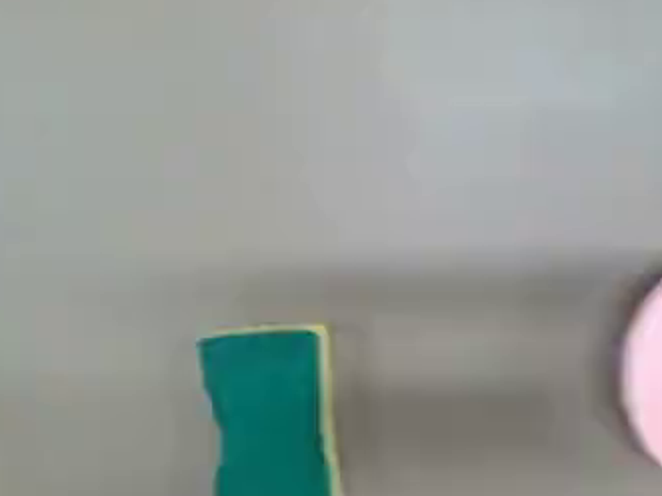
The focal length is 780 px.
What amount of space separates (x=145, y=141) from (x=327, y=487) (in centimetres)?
22.2

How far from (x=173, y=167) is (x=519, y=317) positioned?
0.216 meters

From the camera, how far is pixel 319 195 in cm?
44.9

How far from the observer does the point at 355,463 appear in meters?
0.460

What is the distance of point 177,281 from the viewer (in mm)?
471

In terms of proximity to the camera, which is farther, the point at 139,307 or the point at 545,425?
the point at 139,307

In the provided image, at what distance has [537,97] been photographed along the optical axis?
41.8 cm

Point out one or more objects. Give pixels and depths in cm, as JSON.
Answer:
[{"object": "sponge", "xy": [269, 417], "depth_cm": 44.2}]

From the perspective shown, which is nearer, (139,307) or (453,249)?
(453,249)

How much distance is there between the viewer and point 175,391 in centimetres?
47.8

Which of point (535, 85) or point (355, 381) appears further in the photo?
point (355, 381)

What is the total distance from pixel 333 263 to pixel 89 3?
19.8 centimetres

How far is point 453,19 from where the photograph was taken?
16.67 inches

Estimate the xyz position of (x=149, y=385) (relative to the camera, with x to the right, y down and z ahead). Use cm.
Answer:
(-10.6, 8.2, 48.1)

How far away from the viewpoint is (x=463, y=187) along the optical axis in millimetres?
432

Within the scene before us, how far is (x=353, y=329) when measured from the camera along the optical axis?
45.2 cm

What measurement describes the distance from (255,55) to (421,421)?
22.9cm

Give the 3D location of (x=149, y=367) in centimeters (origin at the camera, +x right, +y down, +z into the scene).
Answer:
(-10.6, 7.1, 48.0)
